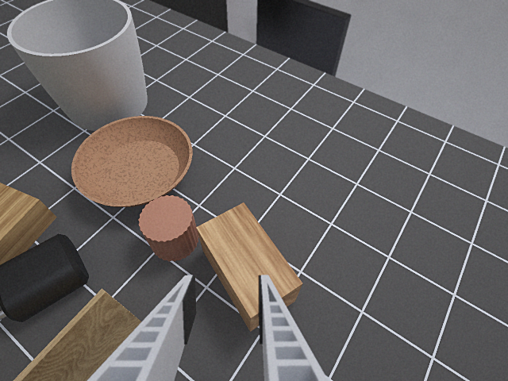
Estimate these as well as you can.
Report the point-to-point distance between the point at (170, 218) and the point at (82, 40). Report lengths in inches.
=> 8
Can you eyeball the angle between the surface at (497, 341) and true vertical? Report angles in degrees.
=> 90
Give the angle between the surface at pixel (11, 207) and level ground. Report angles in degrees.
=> 0
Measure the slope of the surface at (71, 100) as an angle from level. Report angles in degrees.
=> 84
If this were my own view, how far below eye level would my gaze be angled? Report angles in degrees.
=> 56
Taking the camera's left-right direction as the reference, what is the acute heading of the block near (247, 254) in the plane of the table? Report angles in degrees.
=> 57
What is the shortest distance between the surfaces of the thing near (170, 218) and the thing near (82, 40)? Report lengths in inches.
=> 4
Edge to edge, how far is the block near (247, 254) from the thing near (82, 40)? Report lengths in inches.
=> 5
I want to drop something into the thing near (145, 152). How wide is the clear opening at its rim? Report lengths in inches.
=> 3
